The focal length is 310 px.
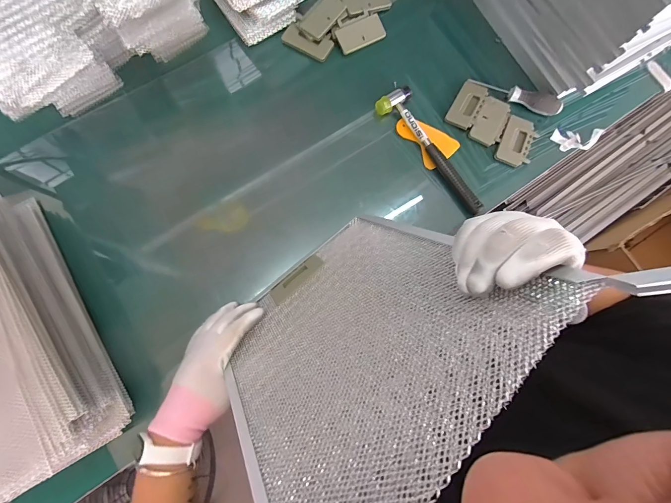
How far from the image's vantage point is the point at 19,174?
2.670ft

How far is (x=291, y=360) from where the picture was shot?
0.331 metres

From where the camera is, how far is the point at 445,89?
0.734 m

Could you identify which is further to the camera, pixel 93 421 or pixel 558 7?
pixel 558 7

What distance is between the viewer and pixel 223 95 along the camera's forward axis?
2.265 feet

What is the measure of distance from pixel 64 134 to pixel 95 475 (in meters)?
0.773

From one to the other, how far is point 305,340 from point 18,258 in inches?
15.18

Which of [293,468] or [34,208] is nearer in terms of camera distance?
[293,468]

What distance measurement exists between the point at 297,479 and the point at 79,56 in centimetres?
51.6

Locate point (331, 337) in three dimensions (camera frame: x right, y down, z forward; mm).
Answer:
(-4, 89, 323)

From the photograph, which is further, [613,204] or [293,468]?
[613,204]

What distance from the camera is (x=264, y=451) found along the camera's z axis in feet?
0.895

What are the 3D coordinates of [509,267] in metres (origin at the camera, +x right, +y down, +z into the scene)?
(0.118, 0.011, 0.212)

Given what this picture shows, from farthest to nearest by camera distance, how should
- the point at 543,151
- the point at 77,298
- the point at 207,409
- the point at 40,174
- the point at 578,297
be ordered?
the point at 40,174, the point at 543,151, the point at 77,298, the point at 207,409, the point at 578,297

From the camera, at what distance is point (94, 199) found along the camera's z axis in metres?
0.856

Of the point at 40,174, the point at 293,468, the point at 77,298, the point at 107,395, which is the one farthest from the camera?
the point at 40,174

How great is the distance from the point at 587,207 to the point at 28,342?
1.008 metres

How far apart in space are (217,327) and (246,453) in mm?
166

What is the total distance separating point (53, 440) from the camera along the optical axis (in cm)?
33.0

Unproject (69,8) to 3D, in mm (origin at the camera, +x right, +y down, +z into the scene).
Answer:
(-307, -280, 361)

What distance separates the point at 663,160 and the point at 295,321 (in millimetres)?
879

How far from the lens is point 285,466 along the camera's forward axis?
25.6 cm

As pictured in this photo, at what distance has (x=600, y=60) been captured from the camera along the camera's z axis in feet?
1.480
